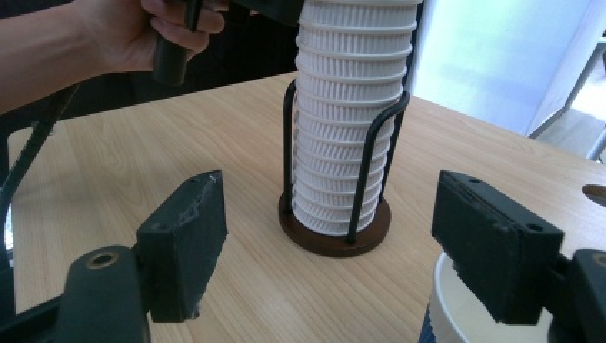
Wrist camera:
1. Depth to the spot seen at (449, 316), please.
I'd estimate 4.9 inches.
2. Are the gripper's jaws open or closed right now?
Wide open
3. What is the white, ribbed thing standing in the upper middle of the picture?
A stack of white cups or lids
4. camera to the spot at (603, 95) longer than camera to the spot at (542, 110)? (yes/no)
Yes.
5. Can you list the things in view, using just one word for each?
Gripper, hand, table, holder, cup
